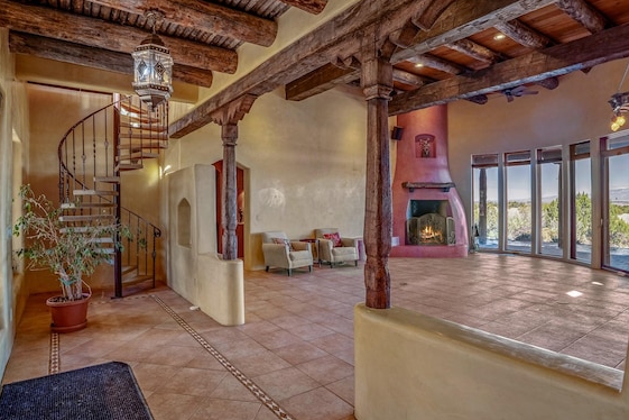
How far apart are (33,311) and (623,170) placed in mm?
10551

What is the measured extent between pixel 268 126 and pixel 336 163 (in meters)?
2.08

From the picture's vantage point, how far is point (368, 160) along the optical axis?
106 inches

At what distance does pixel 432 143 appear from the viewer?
1045 centimetres

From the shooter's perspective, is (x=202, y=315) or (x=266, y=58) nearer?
(x=266, y=58)

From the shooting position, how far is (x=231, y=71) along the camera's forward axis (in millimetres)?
4514

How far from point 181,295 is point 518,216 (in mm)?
9118

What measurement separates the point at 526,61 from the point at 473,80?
0.92 meters

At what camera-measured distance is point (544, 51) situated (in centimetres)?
594

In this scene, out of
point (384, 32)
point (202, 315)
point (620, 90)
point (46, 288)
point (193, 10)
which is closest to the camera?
point (384, 32)

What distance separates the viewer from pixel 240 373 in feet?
10.4

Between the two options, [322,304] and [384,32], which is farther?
[322,304]

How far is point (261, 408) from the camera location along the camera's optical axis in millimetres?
2628

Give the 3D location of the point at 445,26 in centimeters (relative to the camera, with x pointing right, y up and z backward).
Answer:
(138, 194, -404)

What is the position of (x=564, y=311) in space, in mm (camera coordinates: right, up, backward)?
(3169, -1291, -4888)

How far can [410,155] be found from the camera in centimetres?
1032

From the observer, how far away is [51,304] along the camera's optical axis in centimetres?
410

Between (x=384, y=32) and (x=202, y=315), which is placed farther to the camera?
(x=202, y=315)

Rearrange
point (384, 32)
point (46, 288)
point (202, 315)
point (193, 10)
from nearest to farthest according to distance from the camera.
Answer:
point (384, 32) < point (193, 10) < point (202, 315) < point (46, 288)

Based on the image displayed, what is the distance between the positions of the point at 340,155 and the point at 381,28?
6905 millimetres

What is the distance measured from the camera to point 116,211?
5.87 metres

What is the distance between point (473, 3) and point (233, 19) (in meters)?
2.34

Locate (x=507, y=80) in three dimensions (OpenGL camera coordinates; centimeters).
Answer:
(323, 217, -645)
